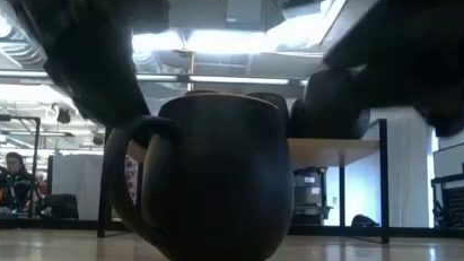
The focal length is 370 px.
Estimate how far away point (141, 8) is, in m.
0.299
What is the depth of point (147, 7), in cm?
30.0
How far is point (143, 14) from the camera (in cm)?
30.7
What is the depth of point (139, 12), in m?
0.304
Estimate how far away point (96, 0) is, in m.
0.274
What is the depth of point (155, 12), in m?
0.310
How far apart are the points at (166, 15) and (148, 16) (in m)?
0.015
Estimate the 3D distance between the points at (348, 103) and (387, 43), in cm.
4.3
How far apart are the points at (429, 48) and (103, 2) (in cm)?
22.8
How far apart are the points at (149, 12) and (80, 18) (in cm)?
8.3
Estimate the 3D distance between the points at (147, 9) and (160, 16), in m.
0.017
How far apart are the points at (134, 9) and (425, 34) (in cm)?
22.0
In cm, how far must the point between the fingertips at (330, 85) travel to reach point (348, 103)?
1.8
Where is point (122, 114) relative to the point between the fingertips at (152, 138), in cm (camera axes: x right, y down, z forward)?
-1.8, -1.5, -2.2
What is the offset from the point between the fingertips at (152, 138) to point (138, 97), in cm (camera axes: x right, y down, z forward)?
-0.7, -2.8, -1.9
